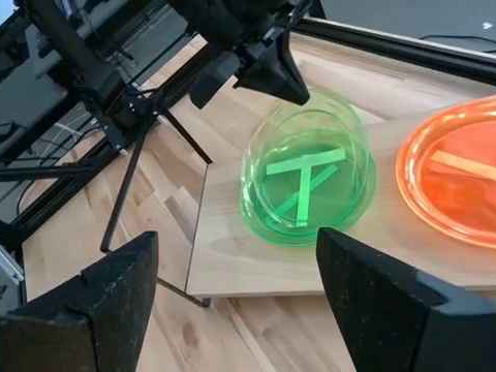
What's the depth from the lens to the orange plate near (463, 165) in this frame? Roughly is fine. About 32 centimetres.
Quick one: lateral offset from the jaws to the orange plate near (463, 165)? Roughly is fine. Right: 23 centimetres.
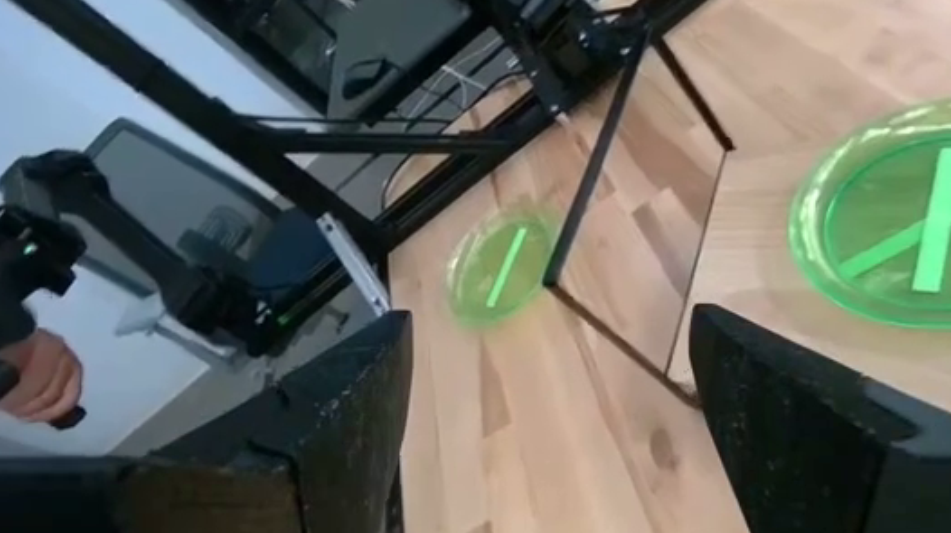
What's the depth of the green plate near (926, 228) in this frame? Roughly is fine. About 34 centimetres.
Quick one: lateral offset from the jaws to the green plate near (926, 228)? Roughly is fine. Right: 24 centimetres.
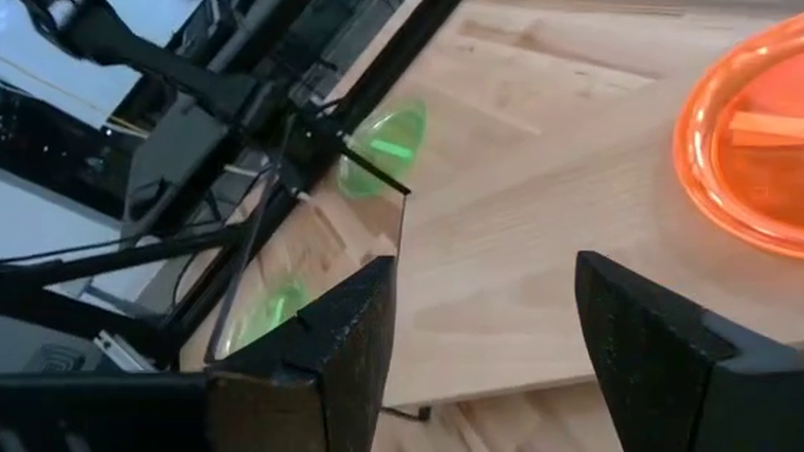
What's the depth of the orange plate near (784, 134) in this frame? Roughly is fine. About 26 centimetres.
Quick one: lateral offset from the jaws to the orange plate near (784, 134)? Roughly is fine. Right: 18 centimetres.
